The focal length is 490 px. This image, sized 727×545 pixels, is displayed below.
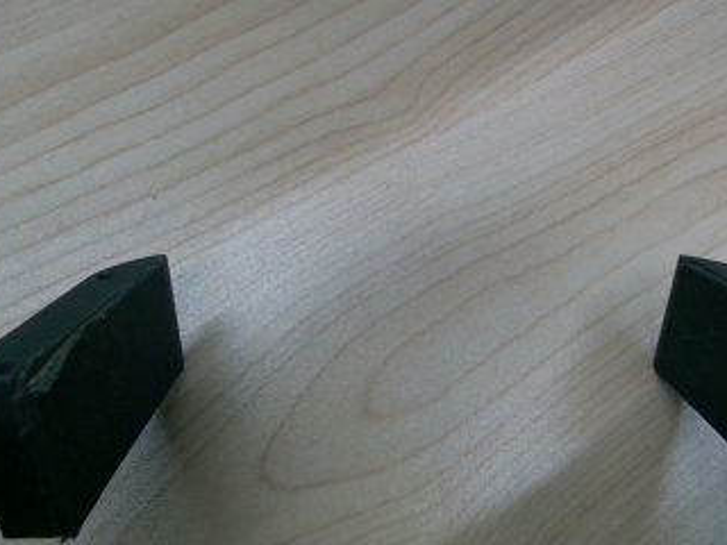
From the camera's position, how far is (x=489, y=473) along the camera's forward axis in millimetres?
61

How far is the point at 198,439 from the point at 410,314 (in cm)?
3.2

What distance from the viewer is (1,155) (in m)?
0.079

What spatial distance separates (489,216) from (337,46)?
0.137 feet

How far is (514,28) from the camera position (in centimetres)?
8.9

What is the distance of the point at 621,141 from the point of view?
7.9cm

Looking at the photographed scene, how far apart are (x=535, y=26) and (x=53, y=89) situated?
0.280 ft

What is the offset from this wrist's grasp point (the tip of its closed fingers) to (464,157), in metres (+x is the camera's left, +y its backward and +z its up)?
(-0.003, 0.035, 0.026)

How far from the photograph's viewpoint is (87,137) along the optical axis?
0.081 meters

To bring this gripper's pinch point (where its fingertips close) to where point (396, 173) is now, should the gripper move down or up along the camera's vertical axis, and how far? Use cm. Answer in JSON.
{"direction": "up", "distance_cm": 2.3}

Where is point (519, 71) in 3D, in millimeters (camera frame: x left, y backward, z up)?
(-27, -85, 35)

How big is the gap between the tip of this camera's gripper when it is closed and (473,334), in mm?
46

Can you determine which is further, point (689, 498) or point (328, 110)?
point (328, 110)

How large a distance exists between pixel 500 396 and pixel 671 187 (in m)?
0.044

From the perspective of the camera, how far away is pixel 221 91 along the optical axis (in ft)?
0.275

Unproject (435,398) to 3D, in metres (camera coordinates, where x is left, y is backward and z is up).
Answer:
(-0.009, -0.064, -0.016)

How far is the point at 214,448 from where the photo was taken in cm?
6.2

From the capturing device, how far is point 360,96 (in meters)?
0.083

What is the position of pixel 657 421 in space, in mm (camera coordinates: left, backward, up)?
(-38, -63, -19)

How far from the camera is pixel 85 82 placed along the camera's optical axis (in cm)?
8.5

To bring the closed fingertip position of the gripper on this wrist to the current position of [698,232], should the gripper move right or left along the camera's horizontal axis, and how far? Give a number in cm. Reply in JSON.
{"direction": "right", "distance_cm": 3.8}
